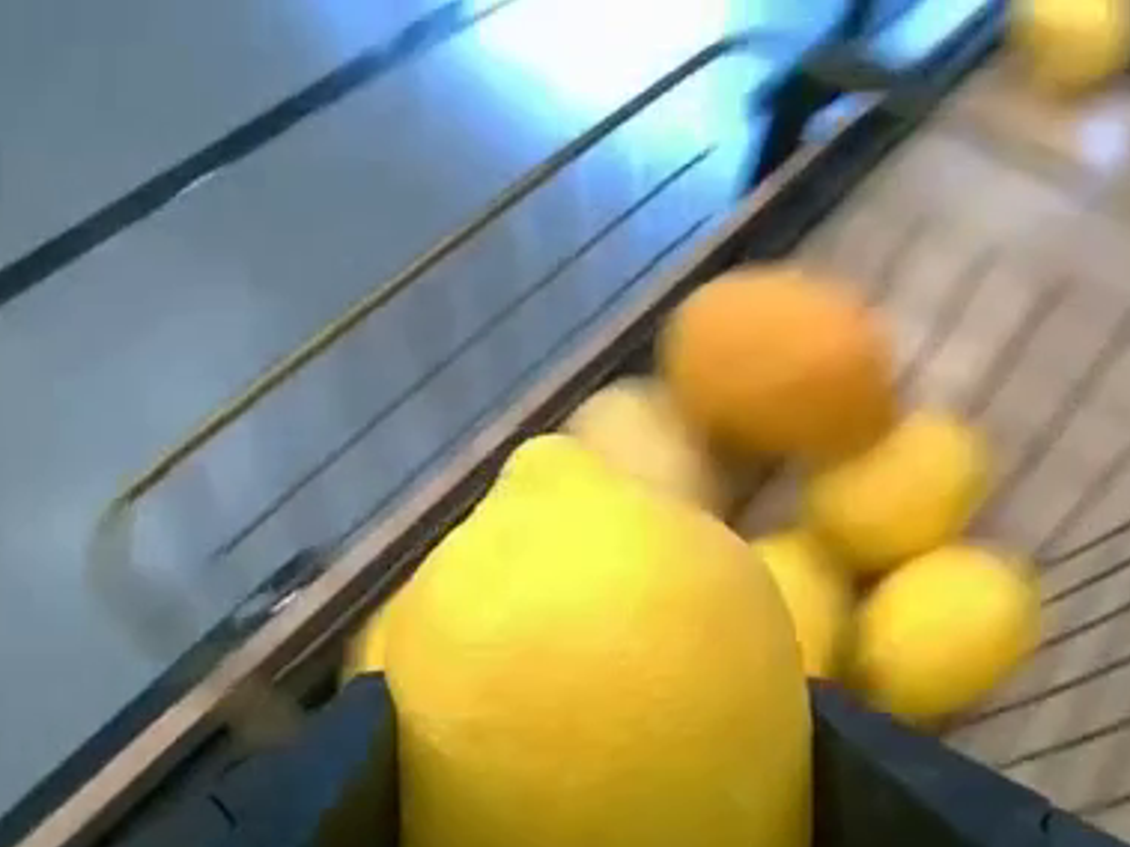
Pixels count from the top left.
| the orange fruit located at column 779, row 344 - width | 0.07 m. |
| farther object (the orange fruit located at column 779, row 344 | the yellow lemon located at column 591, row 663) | The orange fruit. |
